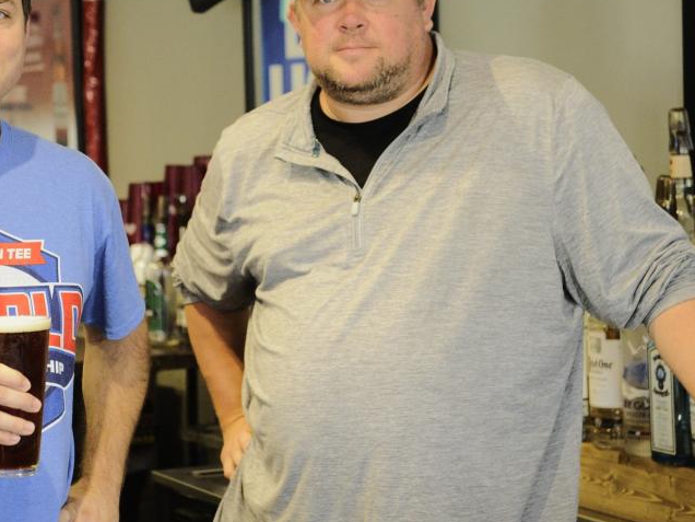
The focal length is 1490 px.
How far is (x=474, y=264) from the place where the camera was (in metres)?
2.13

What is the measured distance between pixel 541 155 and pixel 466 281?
8.3 inches

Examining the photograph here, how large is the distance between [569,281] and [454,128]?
10.9 inches

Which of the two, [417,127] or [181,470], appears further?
[181,470]

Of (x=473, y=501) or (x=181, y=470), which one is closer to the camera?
(x=473, y=501)

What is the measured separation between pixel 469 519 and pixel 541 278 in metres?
0.35

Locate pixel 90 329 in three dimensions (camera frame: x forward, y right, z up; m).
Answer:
(2.07, -0.36, -0.10)

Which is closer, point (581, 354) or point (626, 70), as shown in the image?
point (581, 354)

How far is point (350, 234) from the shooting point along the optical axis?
221cm

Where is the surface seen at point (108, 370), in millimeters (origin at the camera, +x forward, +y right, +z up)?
(2063, -331, -152)

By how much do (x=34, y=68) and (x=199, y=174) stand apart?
175 centimetres

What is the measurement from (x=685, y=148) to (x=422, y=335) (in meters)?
0.76

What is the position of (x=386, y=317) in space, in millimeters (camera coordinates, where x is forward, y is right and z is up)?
(2152, 55, -81)

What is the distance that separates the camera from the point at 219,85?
175 inches

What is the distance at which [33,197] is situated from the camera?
1.83m

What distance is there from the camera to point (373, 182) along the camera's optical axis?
220 centimetres

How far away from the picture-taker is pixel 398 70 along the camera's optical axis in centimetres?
223

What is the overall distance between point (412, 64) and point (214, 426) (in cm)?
169

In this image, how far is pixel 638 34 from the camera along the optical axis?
10.1 ft

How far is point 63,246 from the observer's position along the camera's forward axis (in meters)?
1.84

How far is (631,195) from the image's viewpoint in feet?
6.92
